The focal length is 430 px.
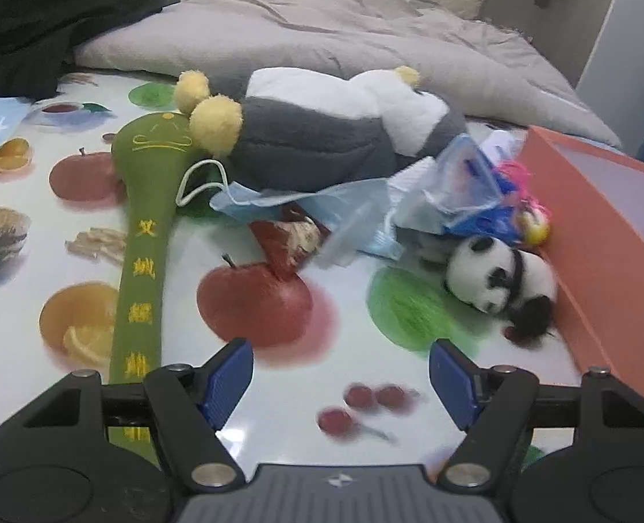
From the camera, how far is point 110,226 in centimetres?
33.7

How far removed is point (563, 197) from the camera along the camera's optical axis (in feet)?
1.197

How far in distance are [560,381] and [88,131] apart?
1.807 feet

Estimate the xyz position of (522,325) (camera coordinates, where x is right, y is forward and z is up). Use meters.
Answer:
(0.167, 0.330, -0.055)

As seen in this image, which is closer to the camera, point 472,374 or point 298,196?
point 472,374

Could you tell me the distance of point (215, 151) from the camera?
336 millimetres

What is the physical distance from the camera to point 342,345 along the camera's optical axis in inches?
11.80

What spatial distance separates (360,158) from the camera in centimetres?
39.3

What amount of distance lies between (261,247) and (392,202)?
0.120 meters

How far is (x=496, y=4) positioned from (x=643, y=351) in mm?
2164

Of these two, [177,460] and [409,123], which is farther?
[409,123]

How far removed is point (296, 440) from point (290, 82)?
30.9cm

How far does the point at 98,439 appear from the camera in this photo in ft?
0.212

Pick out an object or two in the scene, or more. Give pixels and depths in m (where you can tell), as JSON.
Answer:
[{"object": "blue face mask", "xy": [275, 200], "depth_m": 0.331}, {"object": "small panda plush", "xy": [502, 280], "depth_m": 0.316}, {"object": "blue plastic bag", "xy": [464, 185], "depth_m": 0.318}, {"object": "grey duvet", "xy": [344, 25]}, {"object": "long green plush stick", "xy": [142, 254], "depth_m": 0.277}, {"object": "black garment", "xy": [33, 2], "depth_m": 0.448}]

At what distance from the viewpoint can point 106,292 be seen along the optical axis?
284mm

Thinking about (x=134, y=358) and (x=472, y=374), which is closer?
(x=472, y=374)

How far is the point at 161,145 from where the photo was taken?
0.353 metres

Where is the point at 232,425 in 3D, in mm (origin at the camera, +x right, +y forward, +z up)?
(-53, 236, -96)
